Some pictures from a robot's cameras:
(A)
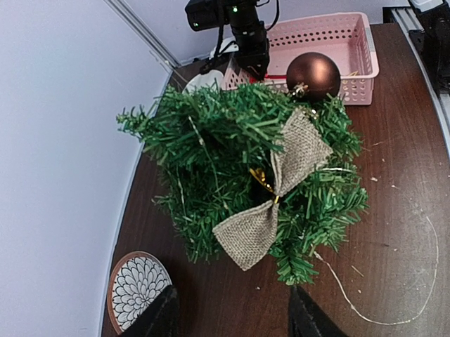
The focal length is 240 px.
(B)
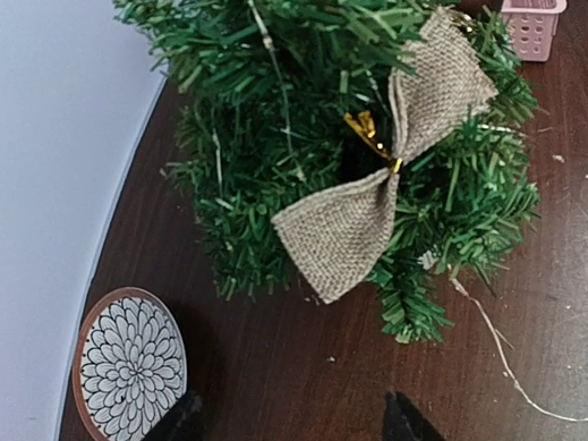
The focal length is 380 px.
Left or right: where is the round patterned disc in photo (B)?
left
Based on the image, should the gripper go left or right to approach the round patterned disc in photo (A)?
left
